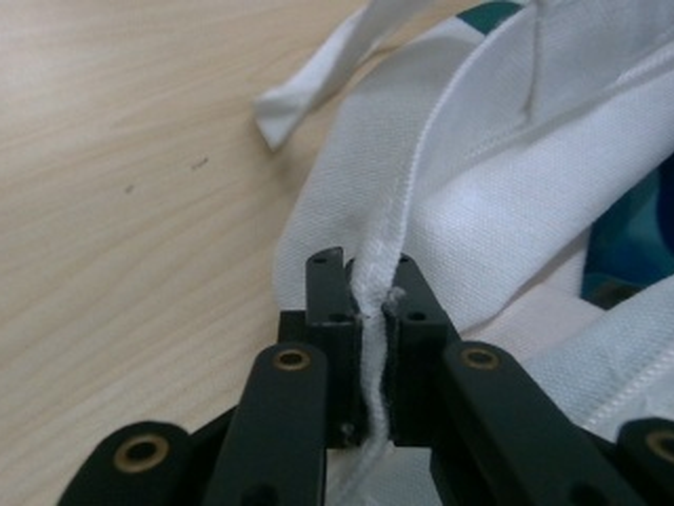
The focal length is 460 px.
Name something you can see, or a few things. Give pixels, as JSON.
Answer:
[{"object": "white stitched hem", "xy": [405, 199]}]

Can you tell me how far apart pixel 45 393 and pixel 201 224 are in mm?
83

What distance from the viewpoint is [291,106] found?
0.700 ft

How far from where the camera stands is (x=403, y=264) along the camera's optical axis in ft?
0.35

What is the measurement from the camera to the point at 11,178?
182mm

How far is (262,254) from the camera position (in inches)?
7.52

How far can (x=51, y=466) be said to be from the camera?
0.454ft

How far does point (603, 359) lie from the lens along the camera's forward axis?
0.10 m

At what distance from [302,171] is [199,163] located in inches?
1.88

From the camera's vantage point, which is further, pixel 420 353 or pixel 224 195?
pixel 224 195

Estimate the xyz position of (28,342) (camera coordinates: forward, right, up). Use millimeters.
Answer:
(154, -108, -31)

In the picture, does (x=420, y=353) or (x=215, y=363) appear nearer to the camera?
(x=420, y=353)

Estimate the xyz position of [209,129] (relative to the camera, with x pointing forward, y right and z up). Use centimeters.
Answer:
(21.7, -6.1, 5.9)

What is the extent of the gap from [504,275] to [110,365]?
0.14m

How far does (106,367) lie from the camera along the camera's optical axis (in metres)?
0.16

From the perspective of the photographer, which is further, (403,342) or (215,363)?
(215,363)

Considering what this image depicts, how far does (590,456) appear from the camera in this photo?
52 millimetres

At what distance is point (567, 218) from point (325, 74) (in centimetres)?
12.5
